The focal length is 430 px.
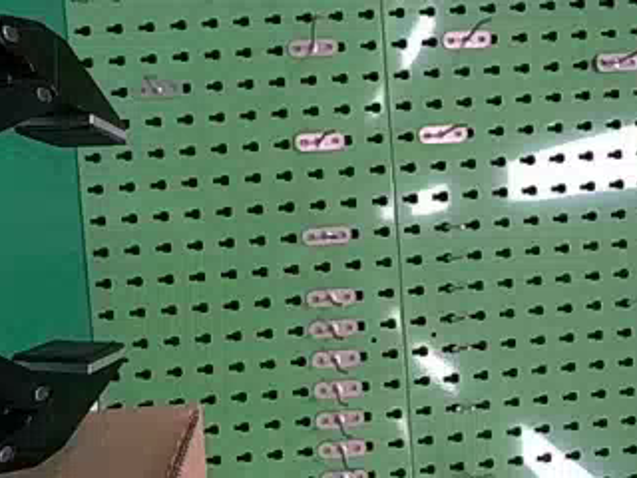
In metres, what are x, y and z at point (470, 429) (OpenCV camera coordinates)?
(0.247, 0.308, 0.697)

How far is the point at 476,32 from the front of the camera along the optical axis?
27.20 inches

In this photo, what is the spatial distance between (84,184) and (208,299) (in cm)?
26.2

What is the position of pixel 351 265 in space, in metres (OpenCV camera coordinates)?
(0.054, 0.044, 0.710)

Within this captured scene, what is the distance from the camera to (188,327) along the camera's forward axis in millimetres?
667

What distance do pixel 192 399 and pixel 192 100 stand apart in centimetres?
47.0

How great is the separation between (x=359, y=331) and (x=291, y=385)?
138mm

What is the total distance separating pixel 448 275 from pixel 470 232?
7.8 centimetres

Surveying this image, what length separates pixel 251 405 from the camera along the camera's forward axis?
2.215 ft

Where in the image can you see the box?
[150,443]

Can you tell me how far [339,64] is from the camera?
679 mm

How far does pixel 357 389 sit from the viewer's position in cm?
68.6

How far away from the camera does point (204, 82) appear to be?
26.23 inches

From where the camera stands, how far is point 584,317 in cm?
70.7

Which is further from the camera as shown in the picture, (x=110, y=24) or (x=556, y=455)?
(x=556, y=455)

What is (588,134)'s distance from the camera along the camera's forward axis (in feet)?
2.310
